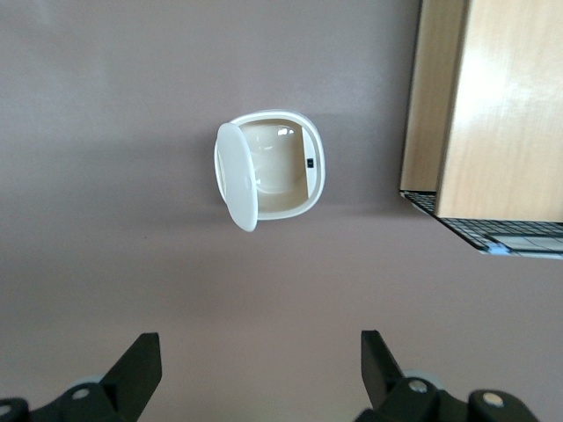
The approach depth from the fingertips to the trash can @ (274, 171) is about 39.8cm.
